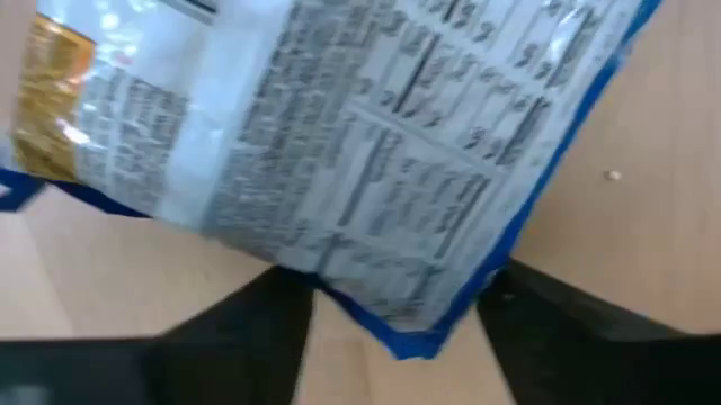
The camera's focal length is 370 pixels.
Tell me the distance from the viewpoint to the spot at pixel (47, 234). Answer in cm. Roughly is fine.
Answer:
11 centimeters or so.
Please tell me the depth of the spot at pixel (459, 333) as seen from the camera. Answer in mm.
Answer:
The camera is 108 millimeters from the spot at pixel (459, 333).
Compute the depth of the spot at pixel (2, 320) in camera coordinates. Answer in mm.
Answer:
Its depth is about 114 millimeters.
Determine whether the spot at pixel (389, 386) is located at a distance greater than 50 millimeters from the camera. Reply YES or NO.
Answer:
YES.
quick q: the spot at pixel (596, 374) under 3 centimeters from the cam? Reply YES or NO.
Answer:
NO.
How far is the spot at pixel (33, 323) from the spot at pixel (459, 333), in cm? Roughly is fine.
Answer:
Close to 13 centimeters.
